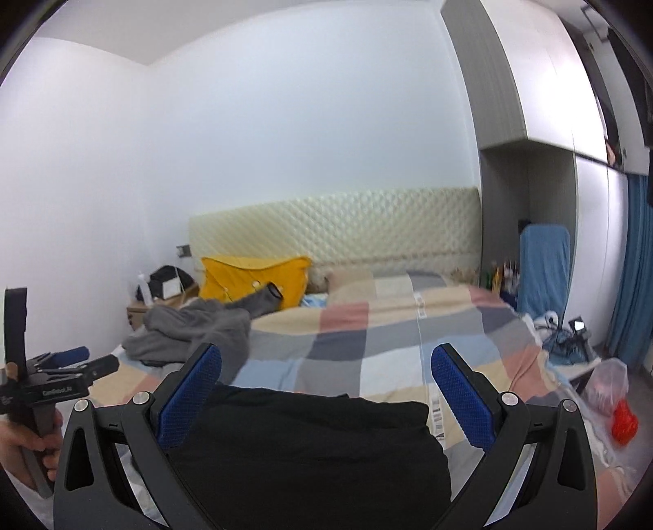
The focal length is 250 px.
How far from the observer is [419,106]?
1.091 meters

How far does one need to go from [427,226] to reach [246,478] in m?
1.260

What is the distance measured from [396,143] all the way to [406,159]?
100 mm

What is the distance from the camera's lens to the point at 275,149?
50.12 inches

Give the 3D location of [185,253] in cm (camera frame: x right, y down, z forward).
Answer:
(-96.1, -12.3, 154.3)

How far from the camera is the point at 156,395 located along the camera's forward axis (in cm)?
6.7

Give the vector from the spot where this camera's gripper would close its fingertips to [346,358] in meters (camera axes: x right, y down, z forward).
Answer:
(0.067, 0.234, 0.615)

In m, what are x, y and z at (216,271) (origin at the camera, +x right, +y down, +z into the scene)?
(-0.591, 0.001, 1.285)

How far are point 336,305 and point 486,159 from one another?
3.698 feet

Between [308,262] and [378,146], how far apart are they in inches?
28.40

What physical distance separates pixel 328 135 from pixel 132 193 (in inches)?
55.49

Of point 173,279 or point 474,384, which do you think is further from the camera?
point 173,279

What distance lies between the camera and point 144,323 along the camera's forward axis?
910mm

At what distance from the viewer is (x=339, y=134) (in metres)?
1.206

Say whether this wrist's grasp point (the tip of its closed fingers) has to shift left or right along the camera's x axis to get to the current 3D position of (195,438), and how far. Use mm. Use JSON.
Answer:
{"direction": "left", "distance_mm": 217}

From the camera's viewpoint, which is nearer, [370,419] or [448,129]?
[370,419]

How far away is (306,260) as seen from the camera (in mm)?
1232

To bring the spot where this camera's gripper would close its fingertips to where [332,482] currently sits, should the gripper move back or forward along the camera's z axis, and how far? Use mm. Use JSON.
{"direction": "forward", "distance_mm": 114}

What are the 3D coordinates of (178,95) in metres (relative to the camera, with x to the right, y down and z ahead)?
(-1.028, -1.242, 1.211)

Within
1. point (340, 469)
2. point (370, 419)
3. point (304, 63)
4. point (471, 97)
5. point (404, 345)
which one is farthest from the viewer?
point (304, 63)

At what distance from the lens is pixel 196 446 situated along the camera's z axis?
0.960ft

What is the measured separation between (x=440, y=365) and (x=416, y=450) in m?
0.307

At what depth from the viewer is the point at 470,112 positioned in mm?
1002

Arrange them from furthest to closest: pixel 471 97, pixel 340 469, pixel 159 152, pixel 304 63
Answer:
pixel 159 152
pixel 304 63
pixel 471 97
pixel 340 469

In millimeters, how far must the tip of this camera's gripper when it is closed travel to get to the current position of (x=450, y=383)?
67

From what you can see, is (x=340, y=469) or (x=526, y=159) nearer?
(x=340, y=469)

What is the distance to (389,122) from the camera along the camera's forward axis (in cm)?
115.0
